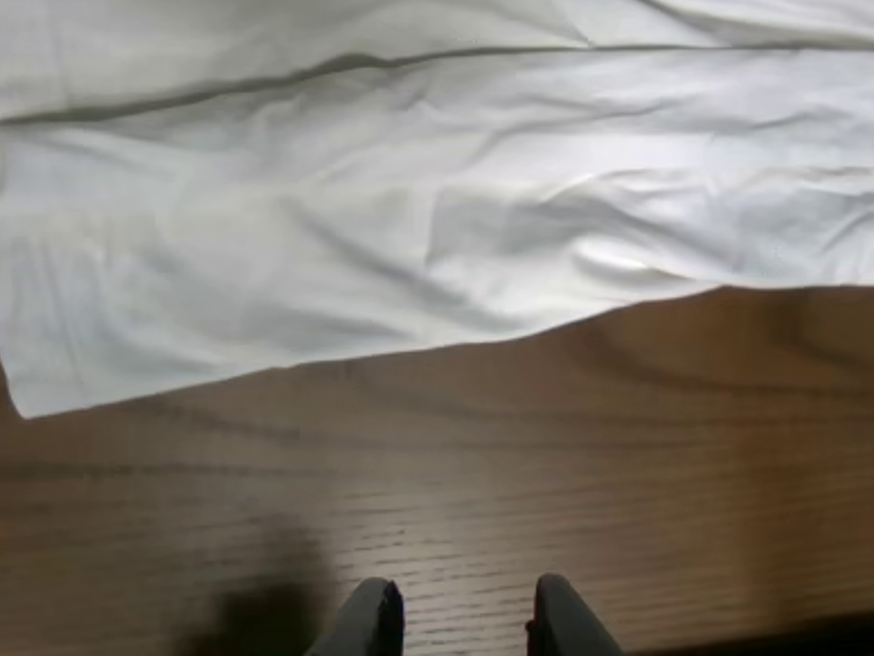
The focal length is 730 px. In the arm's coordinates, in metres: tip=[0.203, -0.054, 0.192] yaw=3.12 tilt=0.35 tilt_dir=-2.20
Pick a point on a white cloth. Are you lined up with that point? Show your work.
White cloth: at (467, 197)
Spot straight below the gripper: (344, 359)
Offset right in the picture ~ 0.048 m
Offset up in the picture ~ 0.063 m
Picture right, in the arm's axes = (cos(yaw), sin(yaw)) = (cos(3.12), sin(3.12)) = (-1.000, 0.022)
Picture up, in the arm's axes = (-sin(yaw), cos(yaw)) = (-0.022, -1.000)
Move = offset right * picture right + offset up * picture up = 0.048 * (-1.000, 0.022) + 0.063 * (-0.022, -1.000) = (-0.049, -0.062) m
Goal = tip + move = (0.203, -0.054) + (-0.049, -0.062) = (0.154, -0.116) m
Length of the move = sqrt((-0.049)**2 + (-0.062)**2) = 0.079 m
Lined up (within 0.02 m)? 0.079 >= 0.02, so no
